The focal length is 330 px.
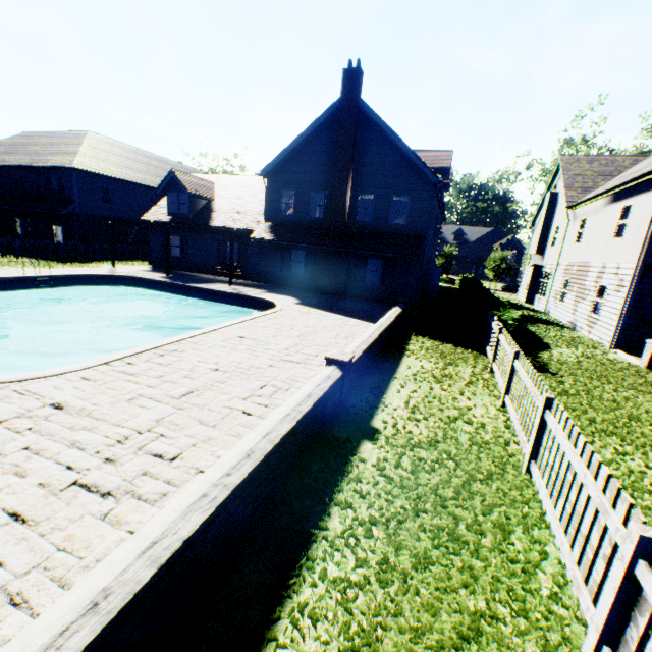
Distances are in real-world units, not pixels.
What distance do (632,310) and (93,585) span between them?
1735cm

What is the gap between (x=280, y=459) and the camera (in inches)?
152

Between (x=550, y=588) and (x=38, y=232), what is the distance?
3986cm

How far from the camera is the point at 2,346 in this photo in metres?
13.6

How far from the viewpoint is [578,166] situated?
2325 cm

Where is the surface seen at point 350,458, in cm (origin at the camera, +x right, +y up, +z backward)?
(36, -191, -469)

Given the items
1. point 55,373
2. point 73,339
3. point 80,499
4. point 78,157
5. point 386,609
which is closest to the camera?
point 386,609

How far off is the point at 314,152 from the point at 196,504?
67.3ft

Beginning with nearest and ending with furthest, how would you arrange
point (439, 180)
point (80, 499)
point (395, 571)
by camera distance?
point (395, 571) → point (80, 499) → point (439, 180)

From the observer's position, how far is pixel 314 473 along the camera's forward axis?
4398 mm

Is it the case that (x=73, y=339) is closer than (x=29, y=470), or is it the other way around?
(x=29, y=470)

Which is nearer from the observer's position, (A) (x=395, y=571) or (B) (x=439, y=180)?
(A) (x=395, y=571)

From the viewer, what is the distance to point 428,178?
17.5 meters

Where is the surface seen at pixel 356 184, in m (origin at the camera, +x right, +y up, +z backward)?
(1.74, 8.18, -18.91)

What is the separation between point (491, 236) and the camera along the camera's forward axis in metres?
71.1

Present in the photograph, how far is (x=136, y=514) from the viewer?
3.40m

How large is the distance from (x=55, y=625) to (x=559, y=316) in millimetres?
23839

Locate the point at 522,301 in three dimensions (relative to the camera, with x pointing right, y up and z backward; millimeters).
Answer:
(16223, 2065, -26969)

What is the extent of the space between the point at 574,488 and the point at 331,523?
2593 mm

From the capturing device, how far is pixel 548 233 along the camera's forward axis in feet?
82.8

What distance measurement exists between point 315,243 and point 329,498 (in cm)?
1670

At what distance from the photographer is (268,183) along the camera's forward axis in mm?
20766
